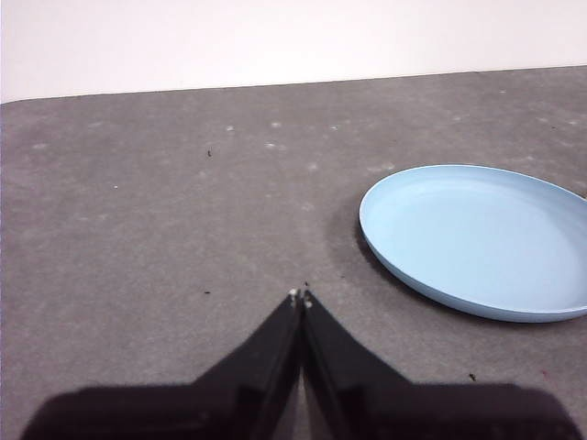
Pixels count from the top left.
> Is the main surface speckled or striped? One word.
Speckled
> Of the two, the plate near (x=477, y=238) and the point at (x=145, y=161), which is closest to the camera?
The plate near (x=477, y=238)
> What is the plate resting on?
The plate is resting on a dark grey-brown surface.
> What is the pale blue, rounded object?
A plate
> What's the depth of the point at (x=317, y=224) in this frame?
38.0 cm
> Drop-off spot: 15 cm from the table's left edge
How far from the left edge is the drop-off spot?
The drop-off spot is 15 cm from the table's left edge.
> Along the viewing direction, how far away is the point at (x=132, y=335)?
27.1 cm
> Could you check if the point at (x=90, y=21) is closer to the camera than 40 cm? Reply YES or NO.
NO
